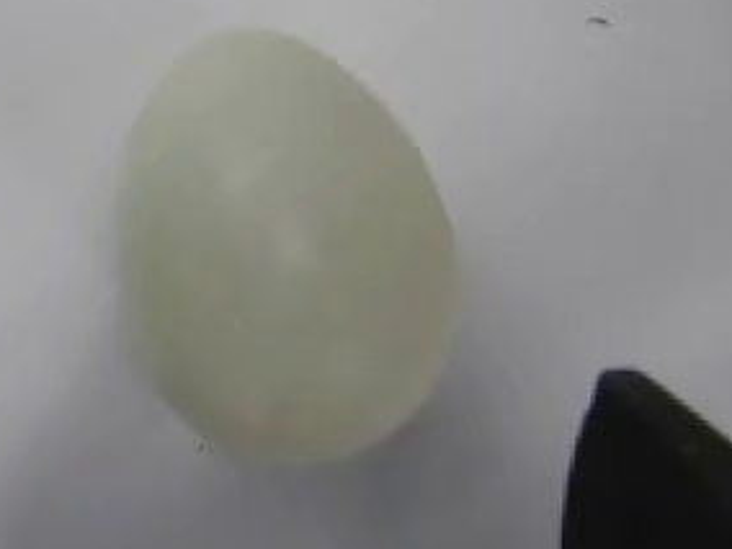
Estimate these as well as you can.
From the lens, point (117,537) is about one hundred ninety-four millimetres away.
The distance from the camera to point (338,6) is one hundred seventy-five millimetres.
The estimated depth of point (16,485) from the camera is one hundred ninety-two millimetres.
Point (81,527) appears at a camera distance of one hundred ninety-four millimetres.
Point (184,14) appears at a camera distance of one hundred seventy-five millimetres.
The image puts point (457,418) at a depth of one hundred ninety-one millimetres.
